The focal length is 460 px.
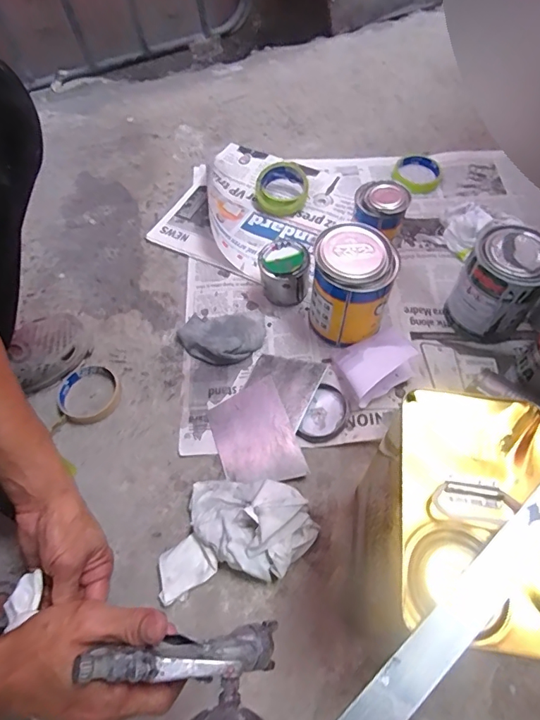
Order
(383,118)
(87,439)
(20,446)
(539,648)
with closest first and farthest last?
(539,648), (20,446), (87,439), (383,118)

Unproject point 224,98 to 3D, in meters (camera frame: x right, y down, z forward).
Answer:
(-0.099, -0.571, 0.998)

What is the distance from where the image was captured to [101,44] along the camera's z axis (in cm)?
101.2

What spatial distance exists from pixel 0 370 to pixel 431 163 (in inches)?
31.36

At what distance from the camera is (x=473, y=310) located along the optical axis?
61.7 cm

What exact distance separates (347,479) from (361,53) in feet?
3.31

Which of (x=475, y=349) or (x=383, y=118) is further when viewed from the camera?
(x=383, y=118)

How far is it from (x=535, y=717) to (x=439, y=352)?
408 millimetres

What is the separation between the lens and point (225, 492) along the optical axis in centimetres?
54.1

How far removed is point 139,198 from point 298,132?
0.35 m

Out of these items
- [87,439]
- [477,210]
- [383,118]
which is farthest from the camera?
[383,118]

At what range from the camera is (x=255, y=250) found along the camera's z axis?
75.4 cm

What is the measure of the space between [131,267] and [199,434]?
0.33 m

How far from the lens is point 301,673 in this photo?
0.46 m

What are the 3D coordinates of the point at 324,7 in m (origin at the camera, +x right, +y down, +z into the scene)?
(0.135, -0.872, 1.128)

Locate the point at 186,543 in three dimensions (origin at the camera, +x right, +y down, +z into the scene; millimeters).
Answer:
(-94, 207, 515)

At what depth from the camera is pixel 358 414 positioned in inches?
22.96

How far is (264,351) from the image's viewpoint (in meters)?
0.65

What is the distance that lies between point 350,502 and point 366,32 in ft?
3.74

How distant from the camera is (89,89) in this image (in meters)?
1.02

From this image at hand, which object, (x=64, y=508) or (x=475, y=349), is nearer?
(x=64, y=508)

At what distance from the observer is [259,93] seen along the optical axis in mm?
1007
